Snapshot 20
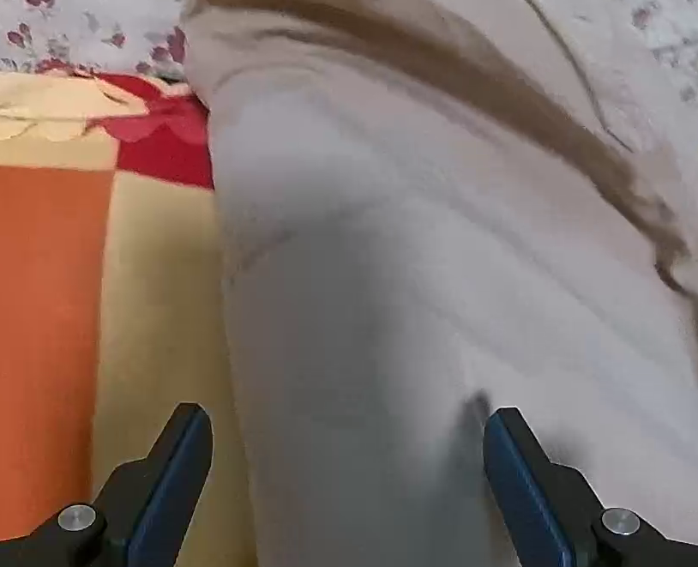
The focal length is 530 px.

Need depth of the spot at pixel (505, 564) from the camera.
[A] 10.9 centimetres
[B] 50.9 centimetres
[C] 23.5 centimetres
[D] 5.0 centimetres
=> [A] 10.9 centimetres
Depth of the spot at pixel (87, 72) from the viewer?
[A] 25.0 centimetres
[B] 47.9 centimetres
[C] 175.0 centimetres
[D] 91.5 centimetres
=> [A] 25.0 centimetres
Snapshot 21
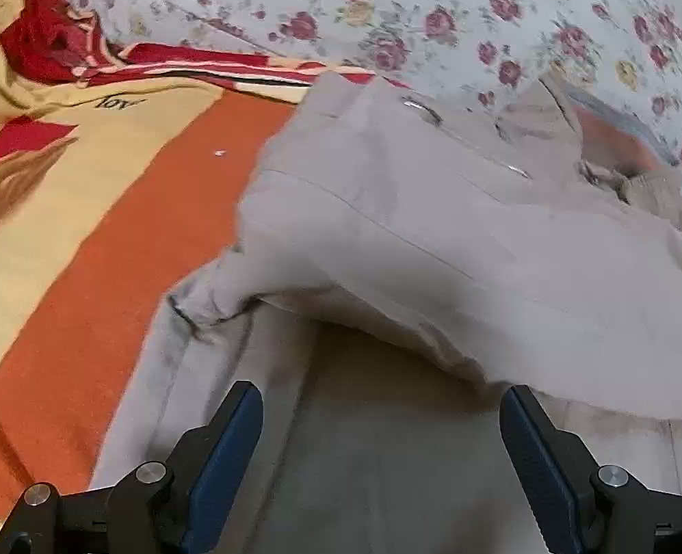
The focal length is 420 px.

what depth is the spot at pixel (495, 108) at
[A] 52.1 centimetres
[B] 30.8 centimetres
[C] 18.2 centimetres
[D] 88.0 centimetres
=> [B] 30.8 centimetres
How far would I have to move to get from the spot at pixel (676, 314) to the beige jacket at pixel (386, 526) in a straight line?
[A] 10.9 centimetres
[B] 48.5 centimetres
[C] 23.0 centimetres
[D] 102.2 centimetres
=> [C] 23.0 centimetres
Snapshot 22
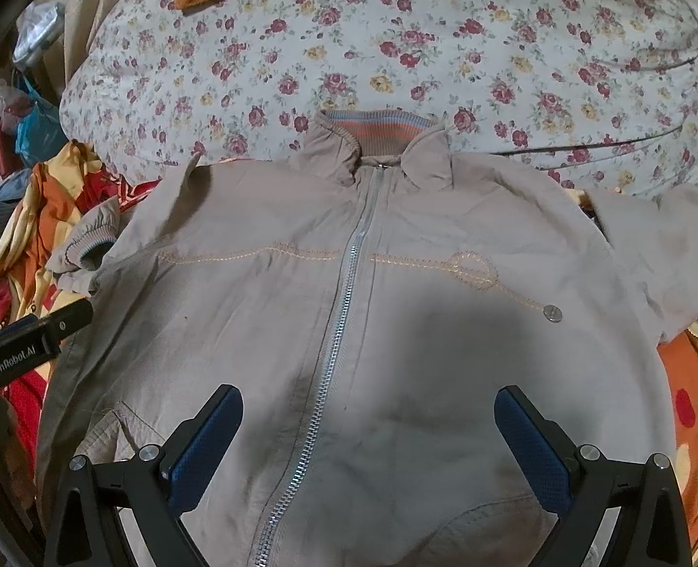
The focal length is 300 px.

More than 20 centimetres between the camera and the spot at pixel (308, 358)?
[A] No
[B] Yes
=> [A] No
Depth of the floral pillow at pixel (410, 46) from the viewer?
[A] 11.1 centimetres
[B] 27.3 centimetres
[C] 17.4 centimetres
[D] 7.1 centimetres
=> [B] 27.3 centimetres
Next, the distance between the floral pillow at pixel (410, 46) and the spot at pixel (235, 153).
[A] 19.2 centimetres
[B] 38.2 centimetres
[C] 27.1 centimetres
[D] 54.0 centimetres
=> [C] 27.1 centimetres
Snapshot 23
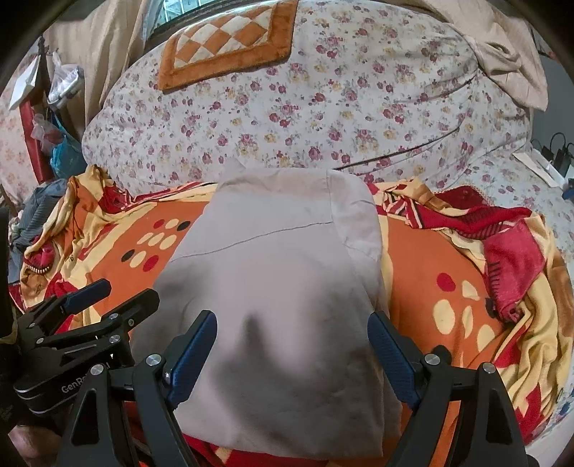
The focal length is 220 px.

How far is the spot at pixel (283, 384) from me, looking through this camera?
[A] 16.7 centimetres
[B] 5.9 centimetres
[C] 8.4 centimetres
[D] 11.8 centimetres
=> [D] 11.8 centimetres
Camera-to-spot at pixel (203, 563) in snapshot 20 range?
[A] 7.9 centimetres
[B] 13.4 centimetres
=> [B] 13.4 centimetres
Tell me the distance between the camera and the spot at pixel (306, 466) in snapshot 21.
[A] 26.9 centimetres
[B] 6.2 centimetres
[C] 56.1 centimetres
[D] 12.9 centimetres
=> [D] 12.9 centimetres
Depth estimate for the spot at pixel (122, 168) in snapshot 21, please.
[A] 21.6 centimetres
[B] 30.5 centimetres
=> [A] 21.6 centimetres
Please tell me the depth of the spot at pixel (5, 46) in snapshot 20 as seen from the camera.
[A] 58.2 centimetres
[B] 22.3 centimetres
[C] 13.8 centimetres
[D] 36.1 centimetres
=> [B] 22.3 centimetres
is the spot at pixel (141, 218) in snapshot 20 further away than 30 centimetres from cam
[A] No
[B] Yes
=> [A] No
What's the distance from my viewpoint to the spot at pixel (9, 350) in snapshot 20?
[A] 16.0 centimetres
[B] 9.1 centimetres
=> [A] 16.0 centimetres
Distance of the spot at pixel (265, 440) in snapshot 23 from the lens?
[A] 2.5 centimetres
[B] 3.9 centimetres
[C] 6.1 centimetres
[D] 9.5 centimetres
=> [D] 9.5 centimetres
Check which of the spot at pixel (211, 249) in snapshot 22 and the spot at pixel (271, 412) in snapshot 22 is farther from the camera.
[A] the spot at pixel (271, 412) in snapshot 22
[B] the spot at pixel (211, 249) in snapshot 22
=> [B] the spot at pixel (211, 249) in snapshot 22
